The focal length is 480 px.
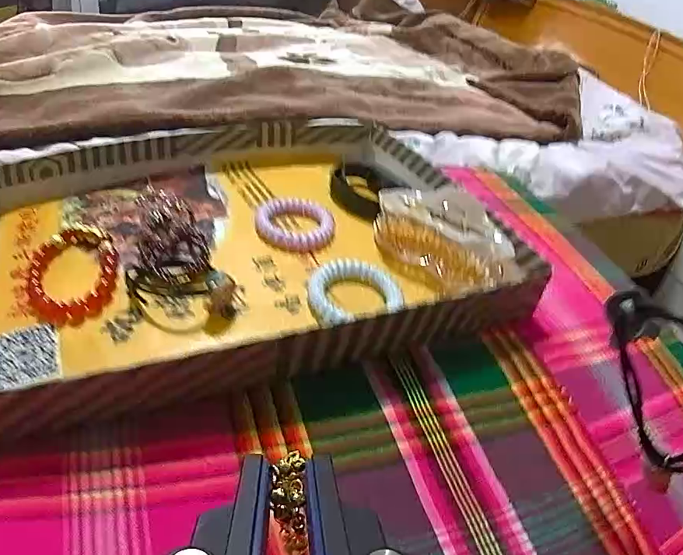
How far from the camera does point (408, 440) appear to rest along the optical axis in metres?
0.199

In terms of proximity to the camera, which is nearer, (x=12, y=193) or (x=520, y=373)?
(x=520, y=373)

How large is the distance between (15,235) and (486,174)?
1.400 ft

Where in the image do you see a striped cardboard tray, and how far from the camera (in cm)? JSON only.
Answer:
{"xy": [218, 363], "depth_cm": 18.3}

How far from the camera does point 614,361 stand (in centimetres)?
27.0

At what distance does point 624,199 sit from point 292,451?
0.901m

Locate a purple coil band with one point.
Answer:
(294,223)

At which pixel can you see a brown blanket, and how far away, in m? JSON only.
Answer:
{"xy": [218, 72], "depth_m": 0.817}

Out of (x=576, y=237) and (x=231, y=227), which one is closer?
(x=231, y=227)

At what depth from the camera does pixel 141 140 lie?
335mm

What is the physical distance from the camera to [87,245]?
0.265 m

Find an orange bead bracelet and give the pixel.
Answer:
[72,282]

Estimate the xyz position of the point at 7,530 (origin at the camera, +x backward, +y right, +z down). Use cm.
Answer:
(-12.7, -12.4, 9.1)

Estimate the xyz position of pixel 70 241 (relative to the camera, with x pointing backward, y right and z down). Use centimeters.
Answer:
(-26.4, -16.7, -2.7)

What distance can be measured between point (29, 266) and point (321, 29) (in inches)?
63.75

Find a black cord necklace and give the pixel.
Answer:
[677,391]

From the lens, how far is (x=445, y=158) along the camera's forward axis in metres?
0.645

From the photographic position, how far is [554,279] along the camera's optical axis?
0.333 metres

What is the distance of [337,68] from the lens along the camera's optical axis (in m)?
0.995

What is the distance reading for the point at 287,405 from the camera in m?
0.203

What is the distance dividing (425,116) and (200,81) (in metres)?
0.392

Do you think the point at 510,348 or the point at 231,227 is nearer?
the point at 510,348

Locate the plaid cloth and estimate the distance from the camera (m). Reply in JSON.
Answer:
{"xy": [569, 539], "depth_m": 0.168}
